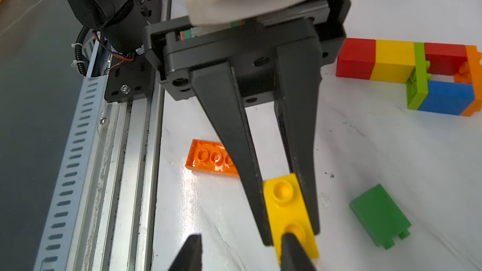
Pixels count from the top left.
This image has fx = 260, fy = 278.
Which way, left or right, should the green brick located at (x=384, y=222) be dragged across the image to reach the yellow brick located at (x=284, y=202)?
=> left
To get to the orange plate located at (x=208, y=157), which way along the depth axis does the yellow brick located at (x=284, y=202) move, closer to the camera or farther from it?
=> farther
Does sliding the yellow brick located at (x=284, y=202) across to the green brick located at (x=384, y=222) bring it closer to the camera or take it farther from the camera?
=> farther
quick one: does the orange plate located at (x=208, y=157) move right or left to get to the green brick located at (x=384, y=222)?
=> right
